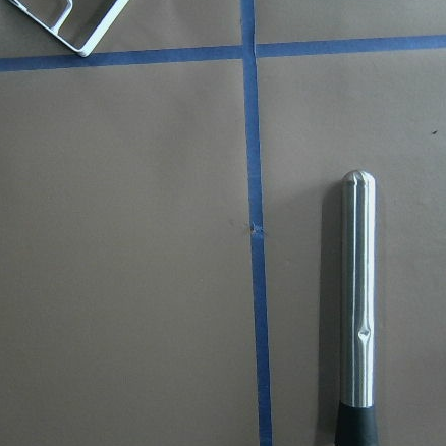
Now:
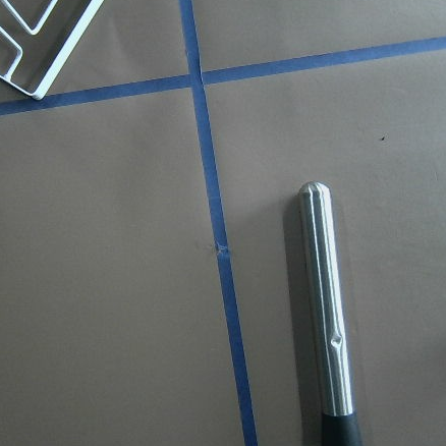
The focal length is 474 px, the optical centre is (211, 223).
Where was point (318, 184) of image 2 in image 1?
[364, 173]
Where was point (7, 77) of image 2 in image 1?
[54, 30]
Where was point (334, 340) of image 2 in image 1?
[362, 332]
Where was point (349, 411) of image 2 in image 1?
[368, 404]
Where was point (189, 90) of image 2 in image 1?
[241, 61]
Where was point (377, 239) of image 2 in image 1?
[416, 235]
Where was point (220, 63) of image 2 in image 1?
[275, 37]
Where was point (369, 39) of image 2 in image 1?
[433, 26]
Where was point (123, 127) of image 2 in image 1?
[169, 94]
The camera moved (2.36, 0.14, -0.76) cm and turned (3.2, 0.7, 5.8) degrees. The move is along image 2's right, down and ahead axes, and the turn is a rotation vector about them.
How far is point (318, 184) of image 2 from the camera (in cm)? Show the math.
Match in image 1: (364, 173)
Lens distortion: small
With the camera's turn undone = (364, 173) rotated by (-3.2, -0.7, -5.8) degrees = (352, 185)
Parallax in x = 352 - 318 = 34 px
Pixels from centre = 352 - 211 = 141 px
Depth = (focal length * move right - pixels from centre * move ahead) / parallax = (474 * 2.36 - 141 * (-0.76)) / 34 = (1118.64 - (-107.16)) / 34 = 1225.8 / 34 = 36.1 cm
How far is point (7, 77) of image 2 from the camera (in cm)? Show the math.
Match in image 1: (54, 30)
Lens distortion: small
With the camera's turn undone = (54, 30) rotated by (-3.2, -0.7, -5.8) degrees = (34, 76)
Parallax in x = 34 - 7 = 27 px
Pixels from centre = 34 - 211 = -177 px
Depth = (focal length * move right - pixels from centre * move ahead) / parallax = (474 * 2.36 - (-177) * (-0.76)) / 27 = (1118.64 - 134.52) / 27 = 984.12 / 27 = 36.4 cm
